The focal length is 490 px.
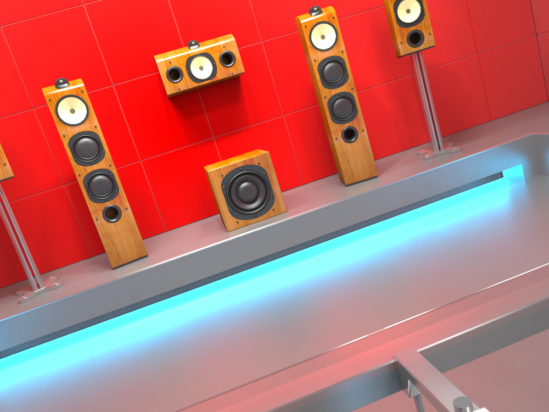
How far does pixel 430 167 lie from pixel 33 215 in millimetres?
2454

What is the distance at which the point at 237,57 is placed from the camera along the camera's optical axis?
2970 mm

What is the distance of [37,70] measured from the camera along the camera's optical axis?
9.74 feet

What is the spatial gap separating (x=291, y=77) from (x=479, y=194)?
1.42 meters

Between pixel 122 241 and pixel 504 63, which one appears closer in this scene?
pixel 122 241

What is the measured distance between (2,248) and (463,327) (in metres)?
3.32

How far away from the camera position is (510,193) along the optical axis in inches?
107

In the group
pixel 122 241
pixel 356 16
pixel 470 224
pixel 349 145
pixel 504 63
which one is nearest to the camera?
pixel 470 224

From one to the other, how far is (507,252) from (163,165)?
6.94 ft

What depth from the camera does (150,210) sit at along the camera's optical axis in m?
3.23

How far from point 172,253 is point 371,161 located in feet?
4.20

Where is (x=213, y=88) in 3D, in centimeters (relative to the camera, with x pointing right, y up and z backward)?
(-40, 77, -319)

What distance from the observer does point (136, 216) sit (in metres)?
3.22

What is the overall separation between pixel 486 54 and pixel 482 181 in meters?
1.10

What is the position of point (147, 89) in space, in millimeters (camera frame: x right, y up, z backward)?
(-809, 746, -3112)

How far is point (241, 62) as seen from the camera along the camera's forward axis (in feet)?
9.77

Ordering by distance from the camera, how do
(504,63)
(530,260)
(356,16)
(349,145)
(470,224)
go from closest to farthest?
(530,260)
(470,224)
(349,145)
(356,16)
(504,63)

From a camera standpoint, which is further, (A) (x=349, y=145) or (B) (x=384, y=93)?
(B) (x=384, y=93)

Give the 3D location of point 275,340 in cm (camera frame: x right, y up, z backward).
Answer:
(0, -52, -188)

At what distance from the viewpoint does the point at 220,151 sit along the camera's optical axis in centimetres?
326

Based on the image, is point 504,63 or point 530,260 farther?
point 504,63

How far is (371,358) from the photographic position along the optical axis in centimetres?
33

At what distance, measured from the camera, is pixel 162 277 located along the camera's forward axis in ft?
8.26
